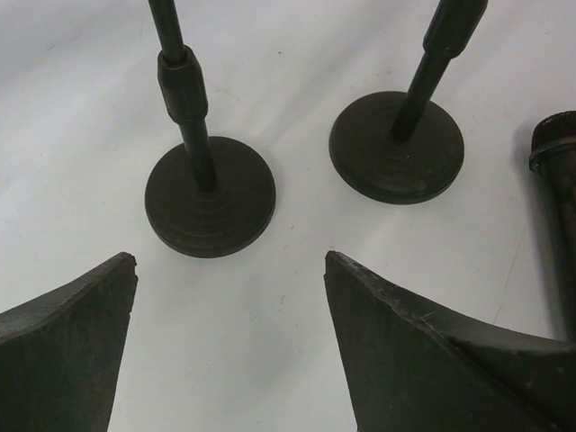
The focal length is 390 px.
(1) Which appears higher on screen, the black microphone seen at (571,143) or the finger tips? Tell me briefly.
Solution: The black microphone seen at (571,143) is higher in the picture.
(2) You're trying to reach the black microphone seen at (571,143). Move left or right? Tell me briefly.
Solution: Right, judging by the image.
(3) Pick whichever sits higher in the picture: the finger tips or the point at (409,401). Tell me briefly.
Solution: In the picture, the finger tips appear higher than the point at (409,401).
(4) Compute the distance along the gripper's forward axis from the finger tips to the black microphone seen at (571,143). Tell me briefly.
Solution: Looks like 135 mm.
